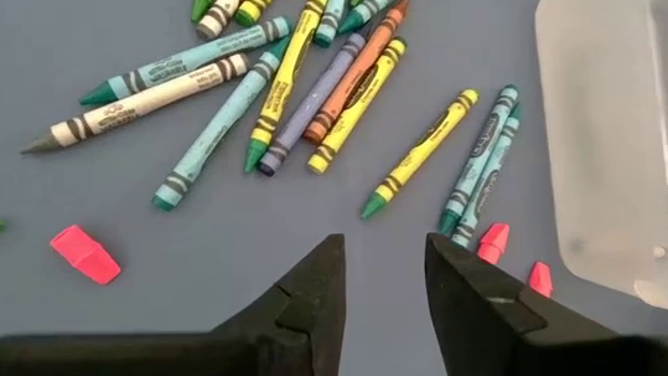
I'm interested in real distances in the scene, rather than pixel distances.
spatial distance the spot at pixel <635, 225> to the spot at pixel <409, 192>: 104 mm
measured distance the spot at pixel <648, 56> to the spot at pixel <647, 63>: 3 mm
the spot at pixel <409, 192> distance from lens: 202 mm
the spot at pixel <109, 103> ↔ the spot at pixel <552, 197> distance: 228 mm
